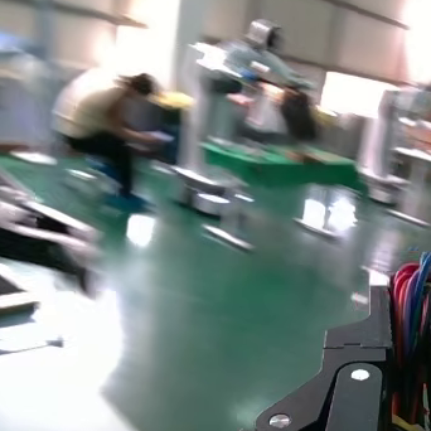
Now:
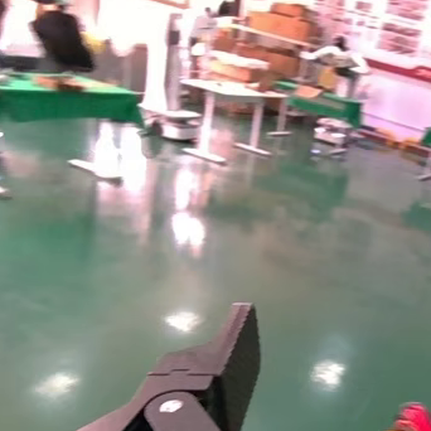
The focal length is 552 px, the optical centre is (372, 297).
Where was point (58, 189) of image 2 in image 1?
[289, 245]
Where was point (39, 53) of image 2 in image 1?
[283, 130]
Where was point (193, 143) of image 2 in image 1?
[397, 205]
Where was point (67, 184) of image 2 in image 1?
[296, 241]
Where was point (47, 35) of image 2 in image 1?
[290, 115]
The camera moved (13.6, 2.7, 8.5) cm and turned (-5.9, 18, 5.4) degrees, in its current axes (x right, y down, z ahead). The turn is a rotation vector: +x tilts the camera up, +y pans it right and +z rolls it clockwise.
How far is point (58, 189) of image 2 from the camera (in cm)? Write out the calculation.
Same point in image 1: (289, 245)
Lens distortion: small
Without the rotation = (289, 245) rotated by (5.9, -18, -5.4) degrees = (85, 196)
Shift in x = 85 - 58 = 27 px
Pixels from centre = 85 - 372 = -287 px
Depth = (focal length · move right - pixels from centre · move ahead) / shift = (552 · 13.6 - (-287) · 8.5) / 27 = (7507.2 - (-2439.5)) / 27 = 9946.7 / 27 = 368.4 cm
